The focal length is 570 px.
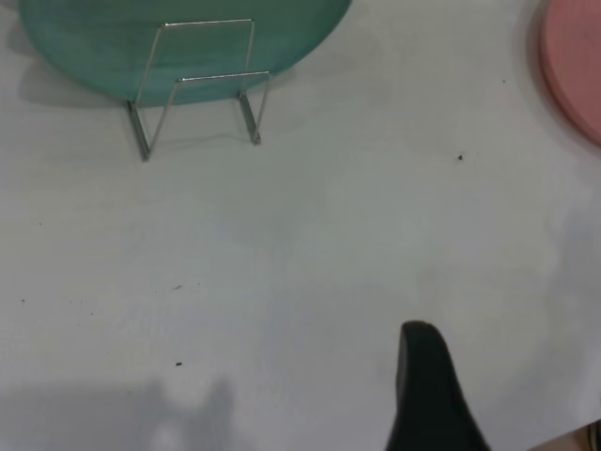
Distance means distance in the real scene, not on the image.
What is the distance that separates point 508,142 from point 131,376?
0.367 meters

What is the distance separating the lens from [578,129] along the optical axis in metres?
0.539

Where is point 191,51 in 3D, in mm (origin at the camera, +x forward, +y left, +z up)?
(407, 82, 128)

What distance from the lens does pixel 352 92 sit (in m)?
0.480

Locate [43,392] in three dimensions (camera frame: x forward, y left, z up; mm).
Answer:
(356, 161, -98)

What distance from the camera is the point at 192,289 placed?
39.9 cm

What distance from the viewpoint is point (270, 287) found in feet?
1.366

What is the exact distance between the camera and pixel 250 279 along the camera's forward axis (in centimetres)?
41.3

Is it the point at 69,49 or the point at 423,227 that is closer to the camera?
the point at 69,49

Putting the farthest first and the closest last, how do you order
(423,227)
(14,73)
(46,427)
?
(423,227), (14,73), (46,427)

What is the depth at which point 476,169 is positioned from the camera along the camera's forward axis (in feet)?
1.629

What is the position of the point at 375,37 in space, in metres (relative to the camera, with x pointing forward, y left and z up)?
(0.501, -0.059, 0.170)

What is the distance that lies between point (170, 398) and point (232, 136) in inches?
7.65

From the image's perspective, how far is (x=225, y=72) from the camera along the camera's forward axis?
424mm

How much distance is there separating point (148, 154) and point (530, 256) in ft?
1.050

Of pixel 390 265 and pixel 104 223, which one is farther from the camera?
pixel 390 265

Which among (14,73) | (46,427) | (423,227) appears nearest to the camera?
(46,427)

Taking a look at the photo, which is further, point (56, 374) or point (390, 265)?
point (390, 265)

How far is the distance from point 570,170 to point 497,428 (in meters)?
0.242

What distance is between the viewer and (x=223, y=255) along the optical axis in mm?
412

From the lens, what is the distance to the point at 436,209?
47.5cm

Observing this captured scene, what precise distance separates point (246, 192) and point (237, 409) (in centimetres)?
15.5

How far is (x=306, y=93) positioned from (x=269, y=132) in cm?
4.9
